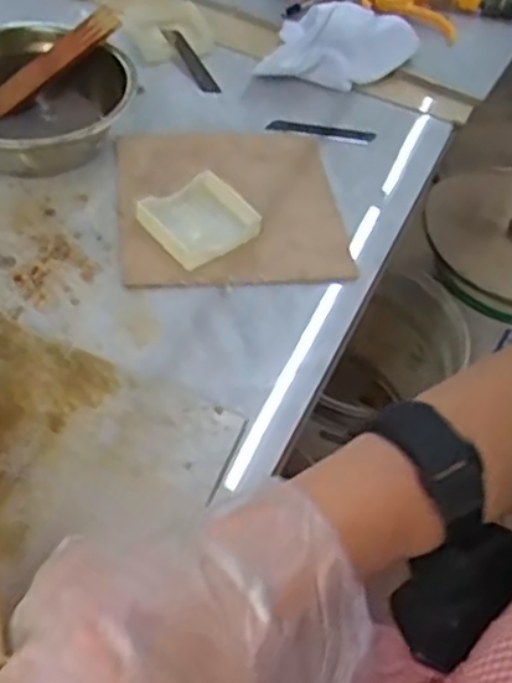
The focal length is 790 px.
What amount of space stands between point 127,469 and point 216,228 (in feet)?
0.744

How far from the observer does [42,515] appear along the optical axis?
1.497 ft

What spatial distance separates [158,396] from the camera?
518mm

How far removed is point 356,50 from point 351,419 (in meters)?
0.523

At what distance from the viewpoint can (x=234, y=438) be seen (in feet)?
1.678

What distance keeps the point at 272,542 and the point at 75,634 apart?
7.9 centimetres

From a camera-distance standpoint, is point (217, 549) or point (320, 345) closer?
point (217, 549)

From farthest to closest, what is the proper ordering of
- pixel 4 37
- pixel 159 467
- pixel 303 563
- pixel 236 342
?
pixel 4 37, pixel 236 342, pixel 159 467, pixel 303 563

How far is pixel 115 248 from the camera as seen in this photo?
23.89 inches

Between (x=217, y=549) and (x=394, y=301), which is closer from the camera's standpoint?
(x=217, y=549)

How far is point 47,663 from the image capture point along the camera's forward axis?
26.6 cm

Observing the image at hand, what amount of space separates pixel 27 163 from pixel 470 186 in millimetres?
945

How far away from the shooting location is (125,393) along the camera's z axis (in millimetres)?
516

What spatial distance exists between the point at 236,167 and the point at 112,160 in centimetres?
10.8

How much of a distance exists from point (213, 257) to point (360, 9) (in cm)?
39.5

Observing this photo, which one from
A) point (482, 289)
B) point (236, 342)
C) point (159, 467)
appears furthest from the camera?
point (482, 289)

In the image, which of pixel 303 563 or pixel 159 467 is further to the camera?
pixel 159 467

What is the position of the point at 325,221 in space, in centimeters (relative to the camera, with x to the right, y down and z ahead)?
(5.7, -10.0, 65.8)

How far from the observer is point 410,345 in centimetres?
133.4

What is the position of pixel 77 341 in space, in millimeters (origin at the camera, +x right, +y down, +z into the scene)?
(-125, 0, 549)

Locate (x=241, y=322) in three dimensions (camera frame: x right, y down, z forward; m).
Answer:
(-0.011, -0.014, 0.582)

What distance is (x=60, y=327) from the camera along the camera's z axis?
557 mm

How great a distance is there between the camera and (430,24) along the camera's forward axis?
2.815 feet
